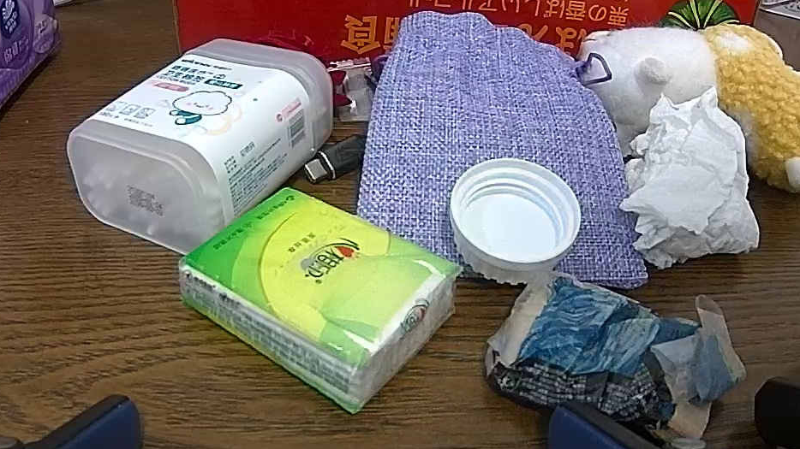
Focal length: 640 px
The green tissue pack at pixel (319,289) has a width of 6 cm.
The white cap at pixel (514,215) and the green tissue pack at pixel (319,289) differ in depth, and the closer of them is the green tissue pack.
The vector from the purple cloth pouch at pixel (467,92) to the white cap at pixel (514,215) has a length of 8 cm.
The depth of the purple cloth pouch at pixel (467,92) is 25 cm.
